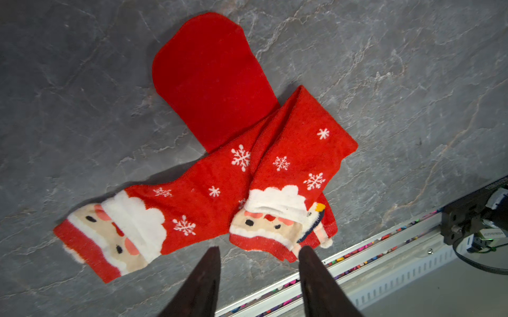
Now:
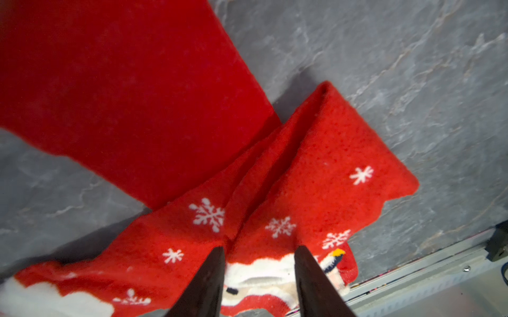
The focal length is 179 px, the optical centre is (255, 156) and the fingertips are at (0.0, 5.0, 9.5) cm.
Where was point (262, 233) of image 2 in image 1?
[271, 166]
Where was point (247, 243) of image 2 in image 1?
[262, 171]
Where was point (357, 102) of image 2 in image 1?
[321, 101]
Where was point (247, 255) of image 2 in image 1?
[262, 182]
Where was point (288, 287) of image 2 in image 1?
[287, 233]
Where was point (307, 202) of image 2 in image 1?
[295, 147]
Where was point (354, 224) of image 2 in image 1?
[324, 169]
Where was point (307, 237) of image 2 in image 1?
[296, 174]
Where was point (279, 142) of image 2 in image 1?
[280, 113]
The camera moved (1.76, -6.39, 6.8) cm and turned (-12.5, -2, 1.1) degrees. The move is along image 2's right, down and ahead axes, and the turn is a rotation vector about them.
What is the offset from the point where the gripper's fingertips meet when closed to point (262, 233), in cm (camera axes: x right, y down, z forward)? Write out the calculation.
Match in image 1: (271, 166)
Lens distortion: small
Corrected for the turn = (271, 166) rotated by (12.5, 2, -1.1) degrees = (277, 126)
Shift in y = 126 - 233 = -107 px
Pixels from centre = 126 - 156 = -30 px
Depth = (focal length · move down - pixels from centre · move ahead) / shift = (179 · (-6.39) - (-30) · 6.8) / (-107) = (-1143.81 - (-204)) / (-107) = -939.81 / (-107) = 8.8 cm
Right of the camera ≈ 0.3 cm
Down from the camera ≈ 3.5 cm
From the fingertips = (right, down, depth) - fingertips = (0.3, 3.5, 8.8) - (0.0, 5.0, 9.5) = (0.3, -1.5, -0.7) cm
Between the fingers? maybe
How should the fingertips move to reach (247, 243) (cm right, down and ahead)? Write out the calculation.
Match in image 1: (262, 171)
Lens distortion: small
Corrected for the turn = (262, 171) rotated by (12.5, 2, -1.1) degrees = (268, 132)
Shift in y = 132 - 243 = -111 px
Pixels from centre = 132 - 156 = -24 px
Depth = (focal length · move down - pixels from centre · move ahead) / shift = (179 · (-6.39) - (-24) · 6.8) / (-111) = (-1143.81 - (-163.2)) / (-111) = -980.61 / (-111) = 8.8 cm
Right of the camera ≈ -0.4 cm
Down from the camera ≈ 4.0 cm
From the fingertips = (right, down, depth) - fingertips = (-0.4, 4.0, 8.8) - (0.0, 5.0, 9.5) = (-0.4, -1.0, -0.7) cm
Between the fingers? maybe
